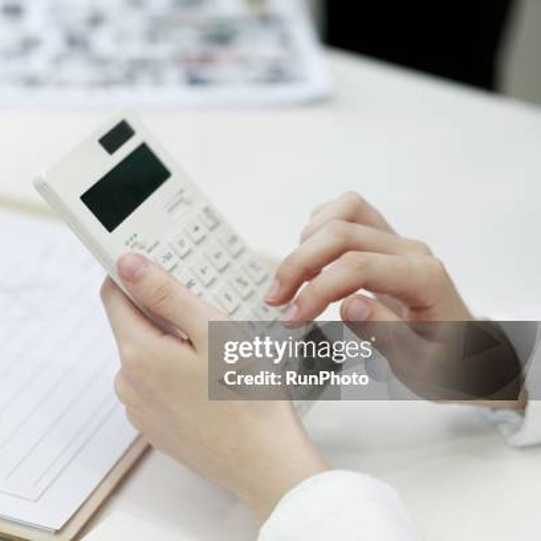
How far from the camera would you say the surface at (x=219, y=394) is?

74.7 cm

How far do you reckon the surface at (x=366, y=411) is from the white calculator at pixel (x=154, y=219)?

17.3 cm

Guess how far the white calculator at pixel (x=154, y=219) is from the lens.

80.9 cm

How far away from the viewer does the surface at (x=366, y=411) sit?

84.0 cm

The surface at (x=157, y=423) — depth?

76.9 cm

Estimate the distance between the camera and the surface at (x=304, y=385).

80.4 cm

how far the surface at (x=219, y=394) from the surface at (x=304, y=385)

7.8 cm

